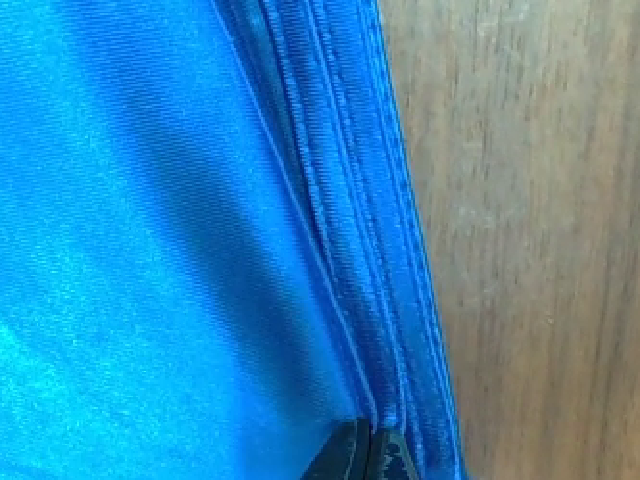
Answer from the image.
From the surface at (147, 6) to the surface at (429, 16) it is 1.8 inches.
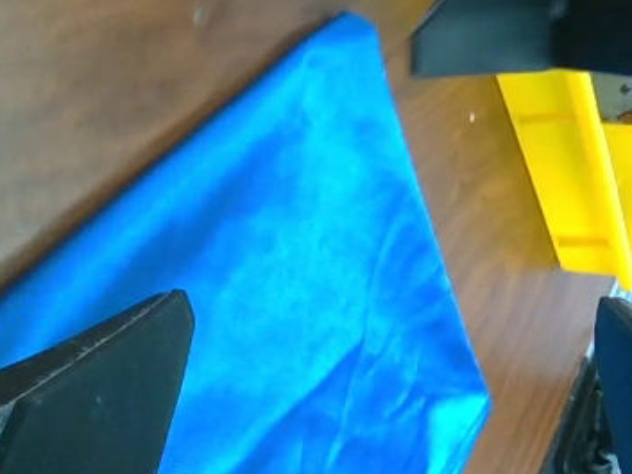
From the surface at (593, 217) to the surface at (151, 204) it is 14.7 inches.
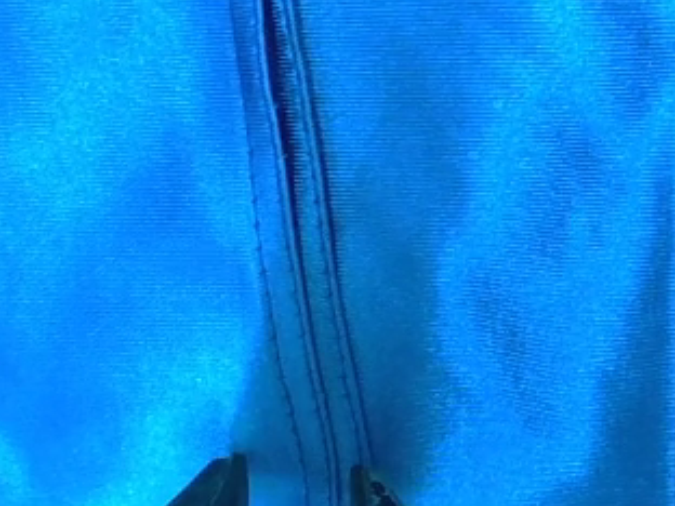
From the surface at (70, 405) to the surface at (143, 176) it is 1.8 inches.
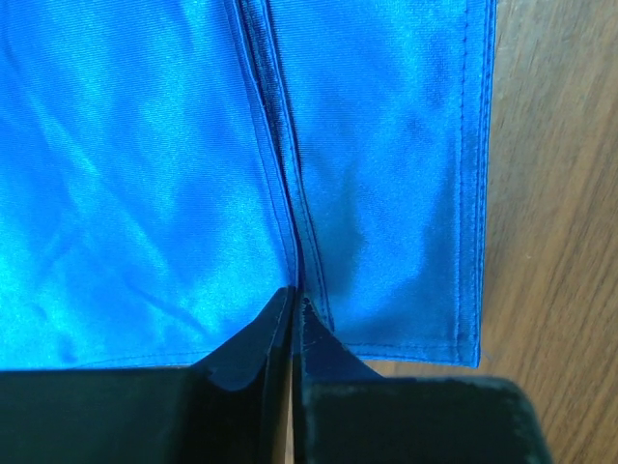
From the surface at (504, 292) to the surface at (54, 382) it is 5.9 inches.
